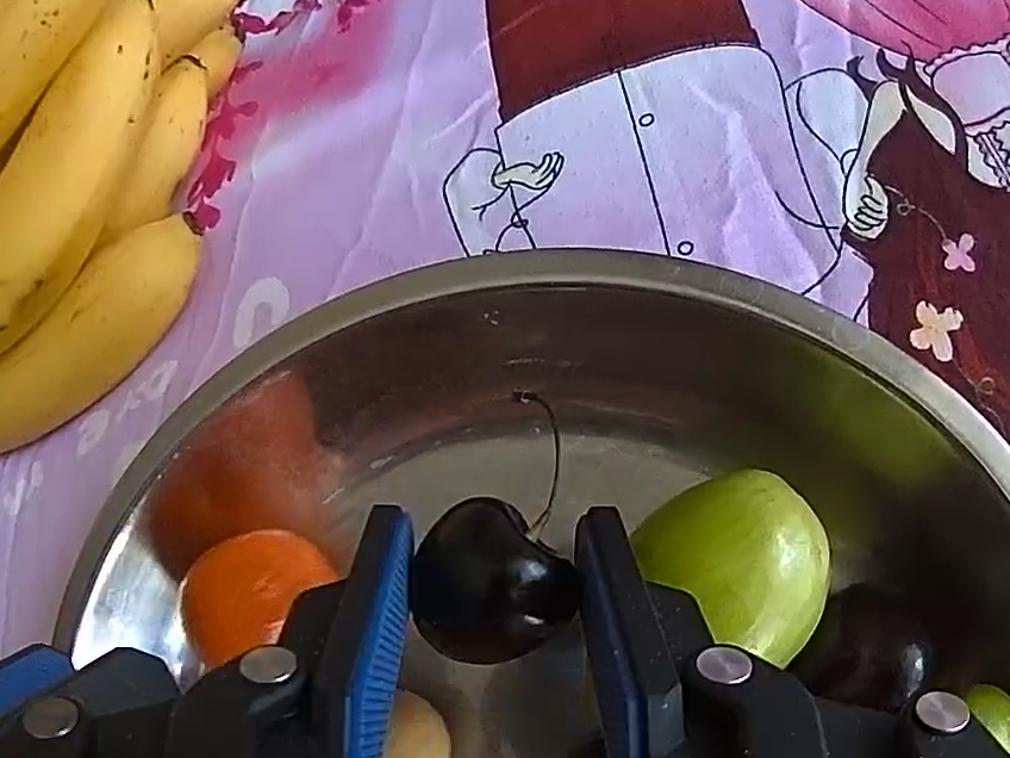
Of right or left, which half of the picture contains the part of the metal bowl at x=673, y=373? Right.
In a list sorted by decreasing x-coordinate, would an object exactly at the image centre come before or after the metal bowl at x=673, y=373? After.
